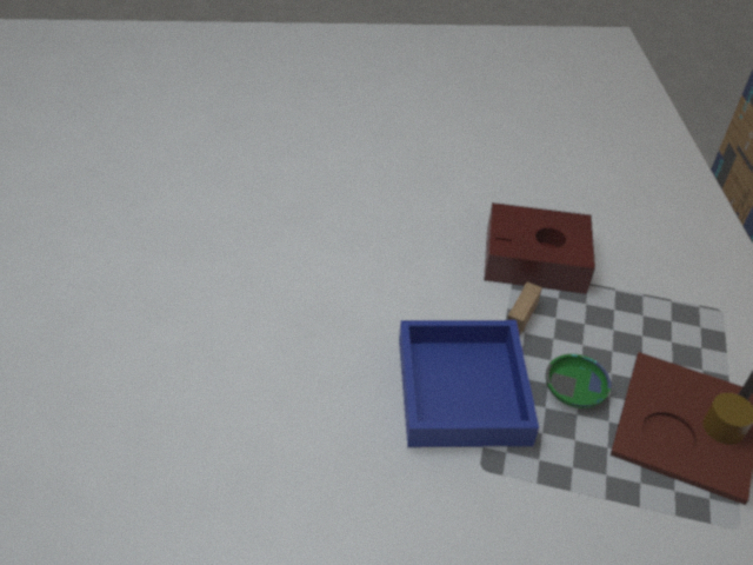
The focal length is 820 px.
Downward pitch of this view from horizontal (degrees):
45
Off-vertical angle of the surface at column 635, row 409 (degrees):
90
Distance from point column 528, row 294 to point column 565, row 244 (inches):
3
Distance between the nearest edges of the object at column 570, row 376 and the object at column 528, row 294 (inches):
2
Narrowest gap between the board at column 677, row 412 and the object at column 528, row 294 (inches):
4
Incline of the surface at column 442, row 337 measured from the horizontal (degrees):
89
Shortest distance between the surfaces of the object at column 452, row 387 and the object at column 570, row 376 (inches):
1
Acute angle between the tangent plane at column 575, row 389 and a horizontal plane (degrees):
0
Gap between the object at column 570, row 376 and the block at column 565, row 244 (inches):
4
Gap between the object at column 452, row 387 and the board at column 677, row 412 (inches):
3
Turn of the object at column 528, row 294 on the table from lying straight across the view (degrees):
62
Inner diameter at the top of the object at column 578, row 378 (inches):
2
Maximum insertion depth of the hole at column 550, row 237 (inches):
1
